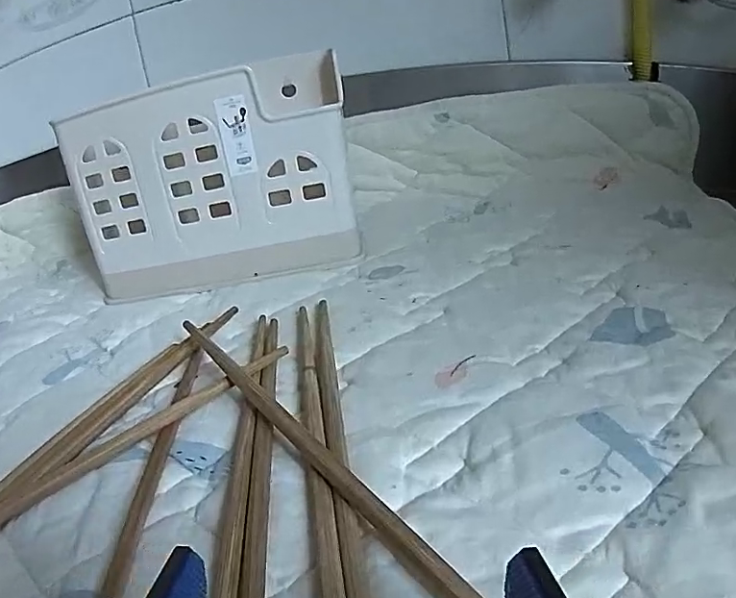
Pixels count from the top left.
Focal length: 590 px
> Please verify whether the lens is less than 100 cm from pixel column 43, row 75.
yes
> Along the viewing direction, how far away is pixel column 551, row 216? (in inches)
Roughly 17.0 in from the viewpoint.
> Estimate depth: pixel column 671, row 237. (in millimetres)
Somewhere near 369 mm.
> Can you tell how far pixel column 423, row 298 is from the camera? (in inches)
Roughly 13.0 in from the viewpoint.
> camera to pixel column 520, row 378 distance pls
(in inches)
It's 9.7 in away.
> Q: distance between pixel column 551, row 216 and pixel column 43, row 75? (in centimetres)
Somewhere around 50.1 cm.
